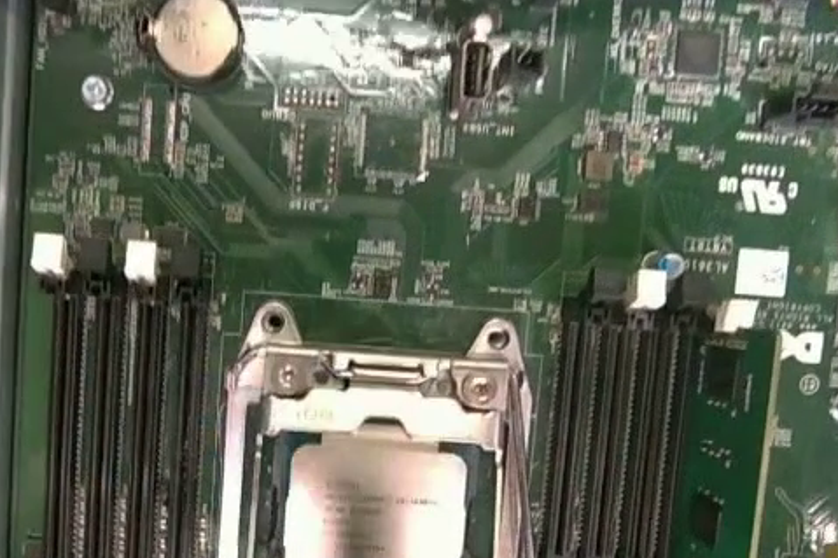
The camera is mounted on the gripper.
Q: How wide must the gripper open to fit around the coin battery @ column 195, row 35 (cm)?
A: Best guess: 2.3 cm.
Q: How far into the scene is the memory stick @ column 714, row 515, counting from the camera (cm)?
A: Roughly 15.8 cm from the viewpoint.
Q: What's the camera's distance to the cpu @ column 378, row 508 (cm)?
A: Its depth is about 16.9 cm.
